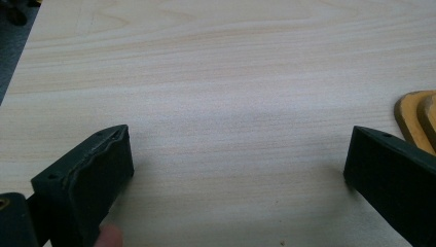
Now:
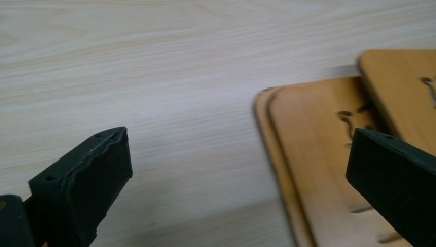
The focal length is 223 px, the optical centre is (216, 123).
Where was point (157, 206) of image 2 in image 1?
[284, 219]
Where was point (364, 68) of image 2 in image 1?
out of view
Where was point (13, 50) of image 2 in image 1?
[127, 33]
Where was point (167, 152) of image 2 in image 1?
[291, 155]
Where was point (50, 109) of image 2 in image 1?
[161, 94]
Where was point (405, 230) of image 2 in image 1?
on the gripper
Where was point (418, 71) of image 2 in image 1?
out of view
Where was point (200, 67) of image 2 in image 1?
[322, 62]
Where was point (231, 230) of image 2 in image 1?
out of view
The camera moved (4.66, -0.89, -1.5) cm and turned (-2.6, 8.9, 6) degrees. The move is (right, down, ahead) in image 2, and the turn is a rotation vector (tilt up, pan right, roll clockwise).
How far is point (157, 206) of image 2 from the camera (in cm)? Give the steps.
In image 1: (284, 219)
Lens distortion: small
Without the rotation = (284, 219) rotated by (2.6, -8.9, -6) degrees = (255, 199)
Disparity in x = 255 − 157 = 98 px
Pixels from centre = 255 − 216 = 39 px
Depth = (focal length × move right − pixels from centre × move ahead) ÷ disparity = (223 × 4.66 − 39 × (-1.5)) ÷ 98 = (1039.18 − (-58.5)) ÷ 98 = 1097.68 ÷ 98 = 11.2 cm
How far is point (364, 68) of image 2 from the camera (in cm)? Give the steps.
In image 1: out of view, so can't triangulate
Depth by eye ≈ 13.6 cm
